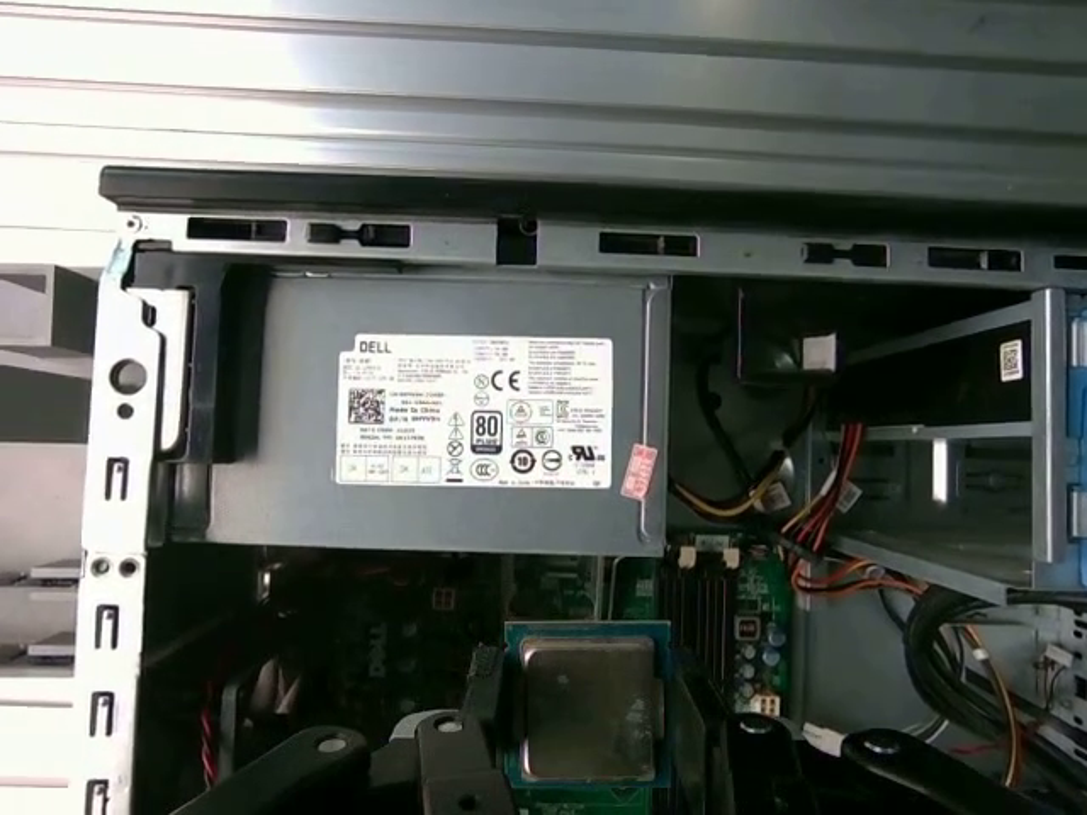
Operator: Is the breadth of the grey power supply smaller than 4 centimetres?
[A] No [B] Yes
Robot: A
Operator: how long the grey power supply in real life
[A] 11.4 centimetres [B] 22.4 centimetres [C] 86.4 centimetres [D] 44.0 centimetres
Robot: A
